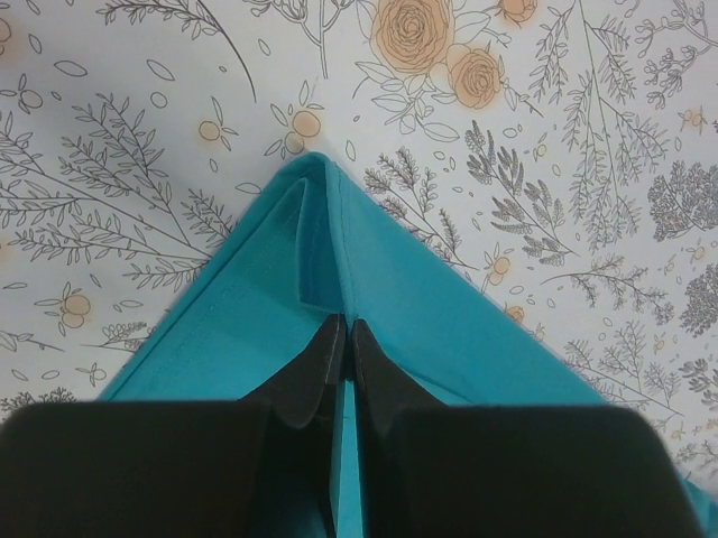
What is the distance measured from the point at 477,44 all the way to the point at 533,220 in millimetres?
101

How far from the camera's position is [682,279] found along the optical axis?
309mm

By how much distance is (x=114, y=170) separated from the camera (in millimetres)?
182

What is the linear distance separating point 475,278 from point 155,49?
0.636 ft

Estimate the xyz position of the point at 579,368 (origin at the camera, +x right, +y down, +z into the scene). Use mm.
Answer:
(162, 67, 308)

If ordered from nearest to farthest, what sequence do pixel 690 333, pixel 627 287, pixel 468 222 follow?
pixel 468 222 < pixel 627 287 < pixel 690 333

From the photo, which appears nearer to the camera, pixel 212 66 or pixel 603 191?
pixel 212 66

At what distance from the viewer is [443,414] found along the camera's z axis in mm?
33

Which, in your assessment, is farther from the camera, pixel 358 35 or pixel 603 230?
pixel 603 230

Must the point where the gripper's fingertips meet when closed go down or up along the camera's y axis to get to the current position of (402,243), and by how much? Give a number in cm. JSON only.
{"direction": "up", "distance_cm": 3.3}

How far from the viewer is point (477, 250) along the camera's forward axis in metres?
0.249

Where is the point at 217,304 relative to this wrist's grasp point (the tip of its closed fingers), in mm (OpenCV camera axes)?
(-63, -3, 64)

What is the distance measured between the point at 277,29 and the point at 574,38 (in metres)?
0.153

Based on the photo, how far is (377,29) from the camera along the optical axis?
0.194 m

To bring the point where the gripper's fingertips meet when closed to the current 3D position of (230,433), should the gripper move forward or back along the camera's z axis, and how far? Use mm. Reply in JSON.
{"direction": "back", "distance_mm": 117}

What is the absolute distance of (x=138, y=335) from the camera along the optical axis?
208 mm

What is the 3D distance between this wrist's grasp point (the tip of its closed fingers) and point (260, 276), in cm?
7.9

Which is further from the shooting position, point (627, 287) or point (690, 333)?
point (690, 333)

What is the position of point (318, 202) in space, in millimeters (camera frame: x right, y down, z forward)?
(-15, -33, 207)

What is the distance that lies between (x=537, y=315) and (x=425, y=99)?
154 millimetres

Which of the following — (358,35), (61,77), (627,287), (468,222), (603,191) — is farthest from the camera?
(627,287)

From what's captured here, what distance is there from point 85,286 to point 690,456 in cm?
49.4

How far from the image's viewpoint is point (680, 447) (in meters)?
0.382

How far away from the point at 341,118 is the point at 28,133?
0.127m

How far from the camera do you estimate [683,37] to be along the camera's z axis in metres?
0.243

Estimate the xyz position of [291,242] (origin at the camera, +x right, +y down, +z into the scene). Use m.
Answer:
(-0.028, -0.015, 0.212)

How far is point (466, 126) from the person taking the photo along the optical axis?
0.222 metres
